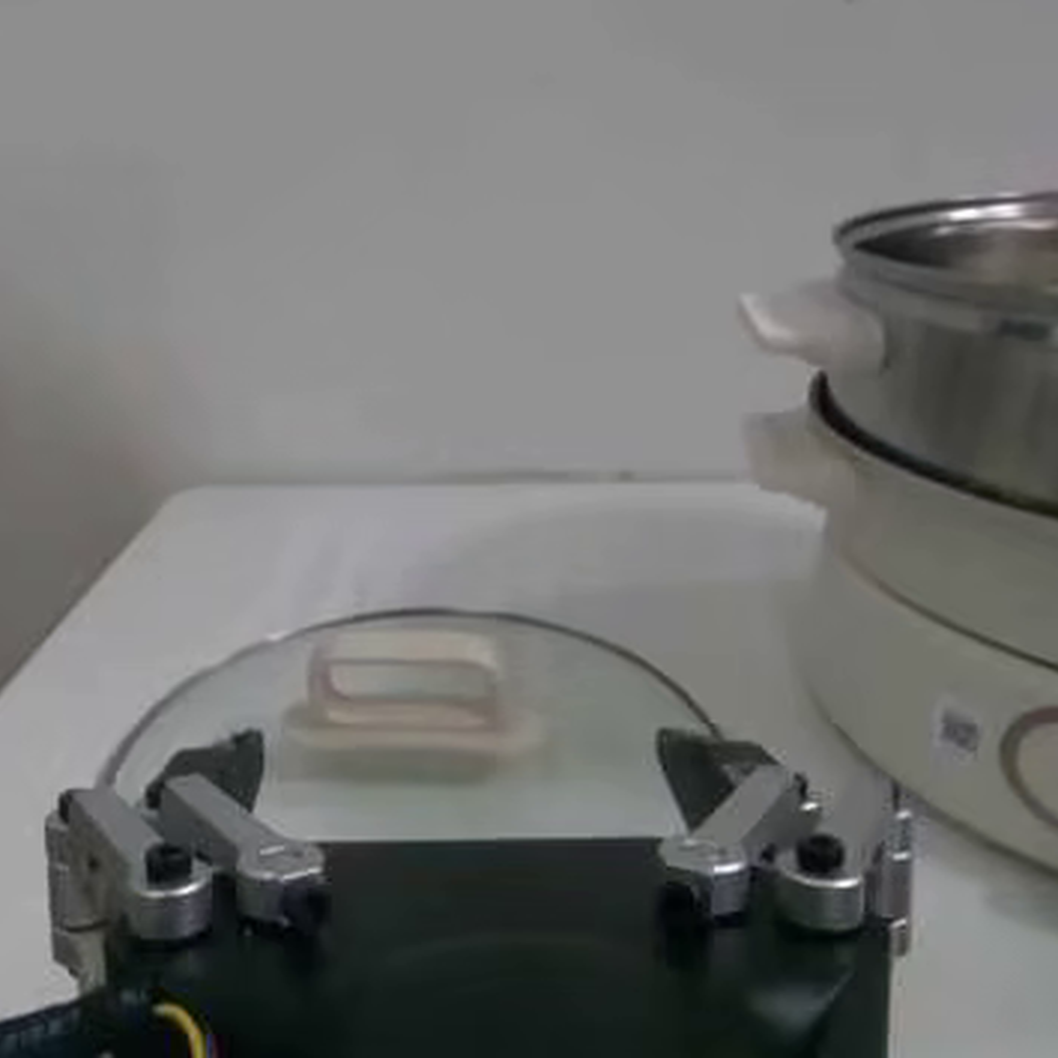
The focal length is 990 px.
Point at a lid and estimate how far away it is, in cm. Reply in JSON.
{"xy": [458, 727], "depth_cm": 42.6}
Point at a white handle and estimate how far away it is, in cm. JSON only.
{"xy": [805, 324], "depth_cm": 38.6}
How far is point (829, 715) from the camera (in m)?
0.454
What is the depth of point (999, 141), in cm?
64.0
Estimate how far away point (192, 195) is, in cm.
72.1
